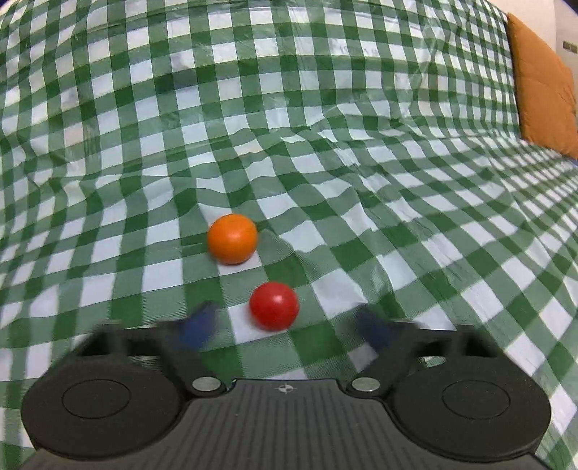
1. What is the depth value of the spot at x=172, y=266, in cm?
That's 19 centimetres.
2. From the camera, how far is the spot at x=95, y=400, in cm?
Estimated at 4 centimetres.
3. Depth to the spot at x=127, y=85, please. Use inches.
The camera is 11 inches from the spot at x=127, y=85.
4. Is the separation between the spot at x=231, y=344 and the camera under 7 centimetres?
no
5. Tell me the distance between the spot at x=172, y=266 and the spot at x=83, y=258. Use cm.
I'd say 10 centimetres.
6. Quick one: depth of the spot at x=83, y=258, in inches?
About 8 inches from the camera.
